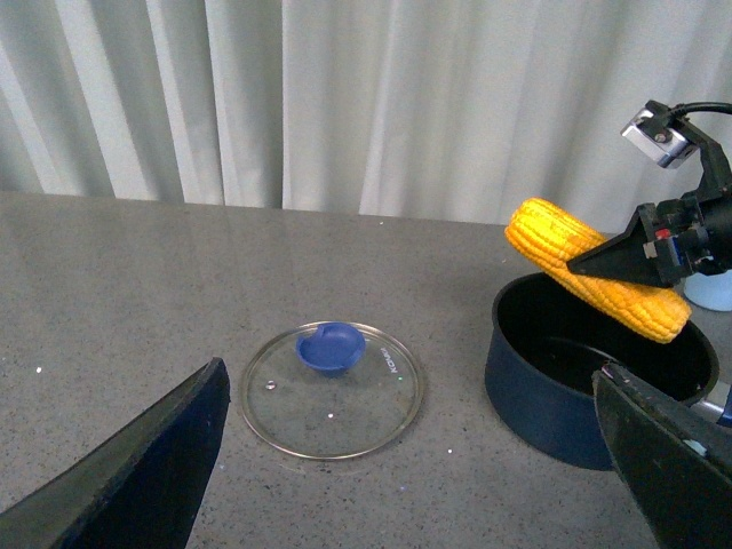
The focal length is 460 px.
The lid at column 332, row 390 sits 42.2cm from the camera.
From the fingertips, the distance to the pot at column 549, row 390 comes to 26.5cm.
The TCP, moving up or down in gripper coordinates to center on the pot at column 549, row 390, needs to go 16.3cm down.
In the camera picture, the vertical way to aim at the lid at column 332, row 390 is down.
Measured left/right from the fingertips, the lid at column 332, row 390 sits 3.9cm left.
